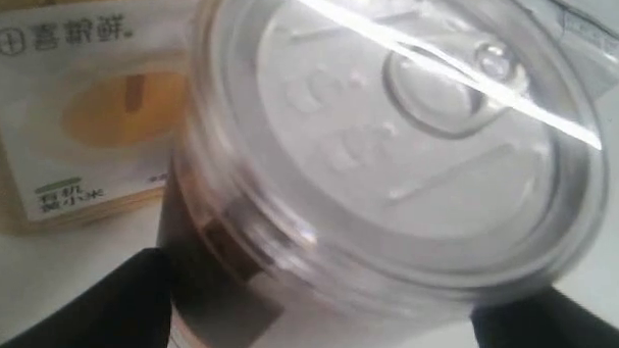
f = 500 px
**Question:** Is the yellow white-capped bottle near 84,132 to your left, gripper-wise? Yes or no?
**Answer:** yes

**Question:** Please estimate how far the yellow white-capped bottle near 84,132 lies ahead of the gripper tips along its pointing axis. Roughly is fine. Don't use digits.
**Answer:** twenty-six millimetres

